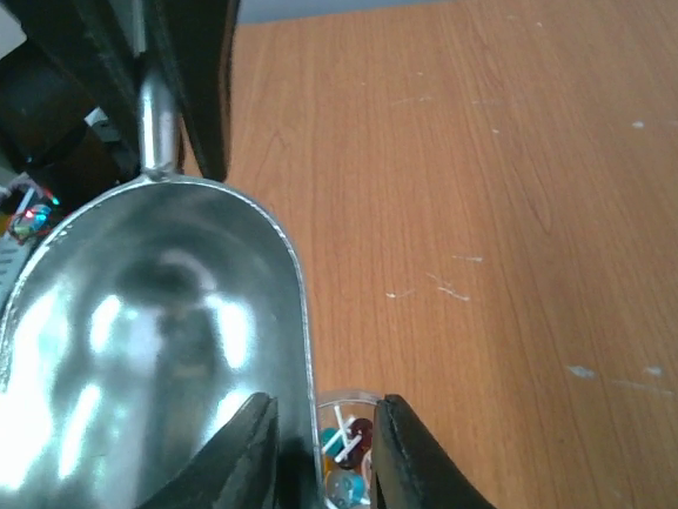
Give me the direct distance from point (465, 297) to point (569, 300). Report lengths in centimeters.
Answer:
Straight line: 6.3 centimeters.
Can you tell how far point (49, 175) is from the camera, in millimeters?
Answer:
Somewhere near 343 millimeters.
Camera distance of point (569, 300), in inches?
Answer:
It's about 11.5 inches away.
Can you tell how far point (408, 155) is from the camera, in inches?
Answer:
It's 15.0 inches away.
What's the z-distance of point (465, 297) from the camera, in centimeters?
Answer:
Somewhere near 30.3 centimeters.
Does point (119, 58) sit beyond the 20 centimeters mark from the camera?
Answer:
no
